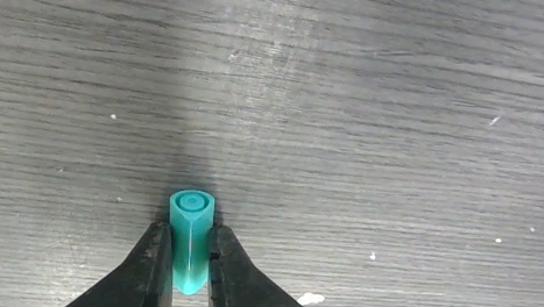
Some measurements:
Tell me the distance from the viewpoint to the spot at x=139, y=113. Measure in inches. About 5 inches
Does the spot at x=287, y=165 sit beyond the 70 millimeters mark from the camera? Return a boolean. True
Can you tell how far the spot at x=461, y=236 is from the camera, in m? About 0.18 meters
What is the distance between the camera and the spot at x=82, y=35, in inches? About 4 inches
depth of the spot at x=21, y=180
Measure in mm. About 125 millimeters
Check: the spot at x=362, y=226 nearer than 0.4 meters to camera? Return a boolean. True
